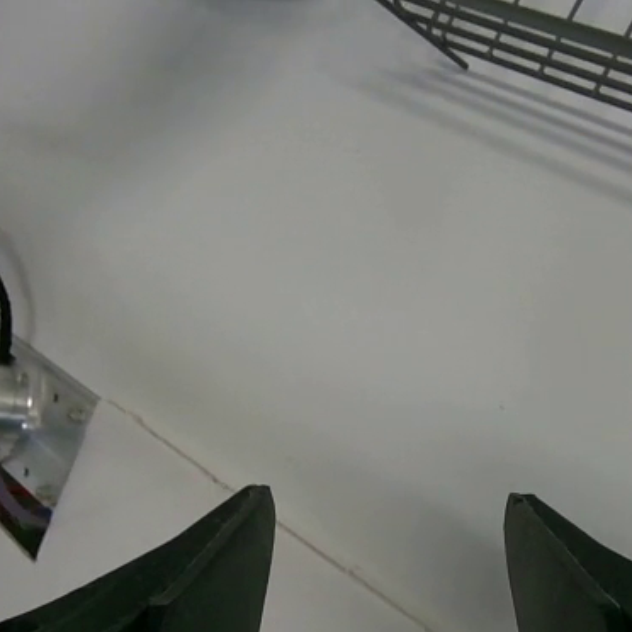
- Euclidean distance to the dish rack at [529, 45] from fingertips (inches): 11
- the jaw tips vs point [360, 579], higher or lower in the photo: higher
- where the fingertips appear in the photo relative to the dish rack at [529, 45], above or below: below
